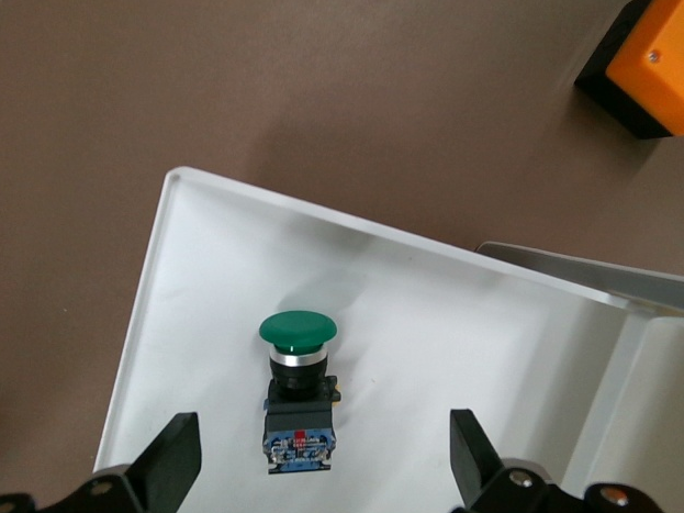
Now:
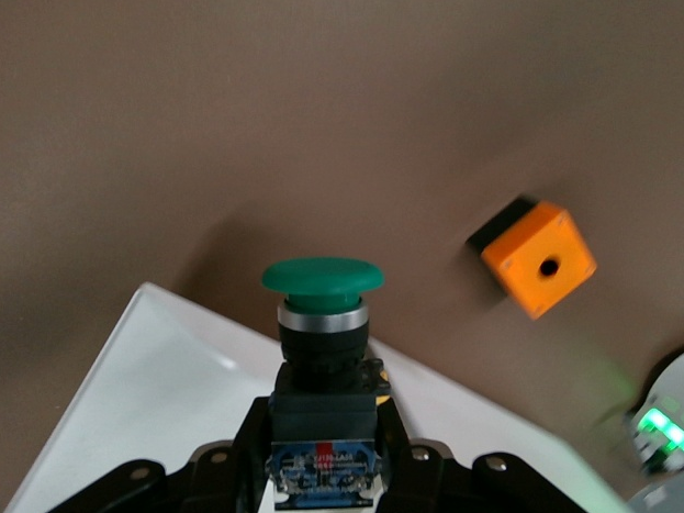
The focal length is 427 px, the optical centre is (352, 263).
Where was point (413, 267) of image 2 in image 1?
[516, 137]
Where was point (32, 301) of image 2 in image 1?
[71, 289]
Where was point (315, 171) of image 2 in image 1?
[359, 38]
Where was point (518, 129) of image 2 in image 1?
out of view
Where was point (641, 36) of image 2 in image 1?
out of view
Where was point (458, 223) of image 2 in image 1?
[556, 62]
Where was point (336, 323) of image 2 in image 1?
moved
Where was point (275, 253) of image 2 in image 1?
[338, 158]
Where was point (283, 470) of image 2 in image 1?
moved
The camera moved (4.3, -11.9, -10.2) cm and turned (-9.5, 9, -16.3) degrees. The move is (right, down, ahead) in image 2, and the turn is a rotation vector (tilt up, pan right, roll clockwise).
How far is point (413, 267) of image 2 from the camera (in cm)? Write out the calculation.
Same point in image 1: (516, 137)
Lens distortion: small
With the camera's turn undone = (516, 137) rotated by (9.5, -9, 16.3) degrees = (488, 109)
Disparity in y = 109 - 267 = -158 px
Pixels from centre = 109 - 263 = -154 px
Depth = (focal length * move down - pixels from centre * move ahead) / disparity = (427 * (-11.9) - (-154) * (-10.2)) / (-158) = (-5081.3 - 1570.8) / (-158) = -6652.1 / (-158) = 42.1 cm
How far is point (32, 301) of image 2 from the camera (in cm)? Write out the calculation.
Same point in image 1: (71, 289)
Lens distortion: small
With the camera's turn undone = (71, 289) rotated by (9.5, -9, 16.3) degrees = (-28, 115)
Disparity in y = 115 - 301 = -186 px
Pixels from centre = 115 - 263 = -148 px
Depth = (focal length * move down - pixels from centre * move ahead) / disparity = (427 * (-11.9) - (-148) * (-10.2)) / (-186) = (-5081.3 - 1509.6) / (-186) = -6590.9 / (-186) = 35.4 cm
